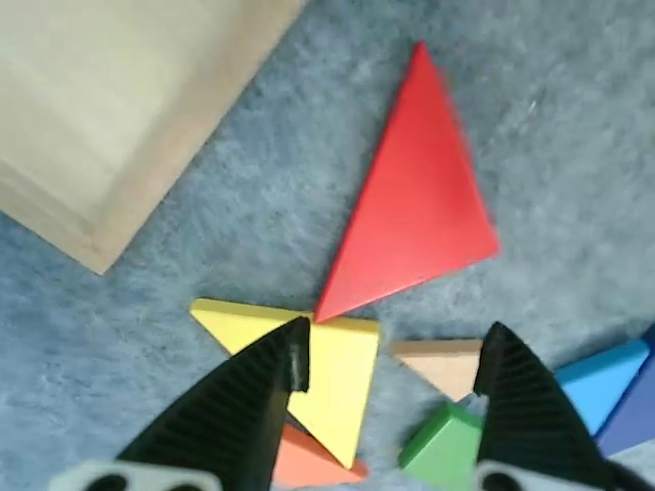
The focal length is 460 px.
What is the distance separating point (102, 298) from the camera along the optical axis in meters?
0.173

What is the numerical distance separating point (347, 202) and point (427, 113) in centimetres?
3.9

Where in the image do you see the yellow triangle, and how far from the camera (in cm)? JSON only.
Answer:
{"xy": [328, 373], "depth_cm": 17.3}

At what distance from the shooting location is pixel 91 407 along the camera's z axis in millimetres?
195

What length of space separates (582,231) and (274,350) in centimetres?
11.2

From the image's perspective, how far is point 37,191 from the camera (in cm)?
15.2

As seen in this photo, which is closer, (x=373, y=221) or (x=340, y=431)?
(x=373, y=221)

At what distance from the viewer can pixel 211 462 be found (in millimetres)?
78

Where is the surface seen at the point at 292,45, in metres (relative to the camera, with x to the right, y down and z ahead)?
(-0.014, -0.058, 0.135)

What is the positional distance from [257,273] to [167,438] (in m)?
0.088

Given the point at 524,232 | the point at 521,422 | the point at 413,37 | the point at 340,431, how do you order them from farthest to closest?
1. the point at 340,431
2. the point at 524,232
3. the point at 413,37
4. the point at 521,422

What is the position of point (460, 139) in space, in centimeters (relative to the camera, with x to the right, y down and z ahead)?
(3.6, -3.1, 13.7)

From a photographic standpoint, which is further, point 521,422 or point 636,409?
point 636,409

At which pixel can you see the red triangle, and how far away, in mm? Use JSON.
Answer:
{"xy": [415, 195], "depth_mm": 144}

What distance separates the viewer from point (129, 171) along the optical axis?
0.492 feet

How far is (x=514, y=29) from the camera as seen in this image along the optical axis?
132 millimetres

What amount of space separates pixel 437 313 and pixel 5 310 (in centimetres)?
16.4

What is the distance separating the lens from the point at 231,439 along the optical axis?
84 millimetres

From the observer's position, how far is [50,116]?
0.143 m
